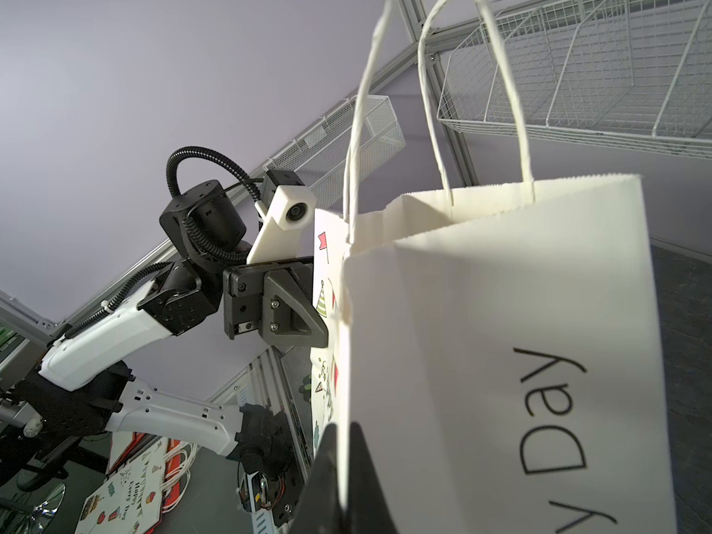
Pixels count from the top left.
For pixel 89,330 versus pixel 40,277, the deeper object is pixel 40,277.
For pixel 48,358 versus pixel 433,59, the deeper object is pixel 433,59.
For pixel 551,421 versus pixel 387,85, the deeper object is pixel 387,85.
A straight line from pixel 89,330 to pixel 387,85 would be 0.72 meters long.
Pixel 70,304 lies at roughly 0.65 meters from the camera.
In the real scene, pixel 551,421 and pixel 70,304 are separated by 0.87 meters, point to point.
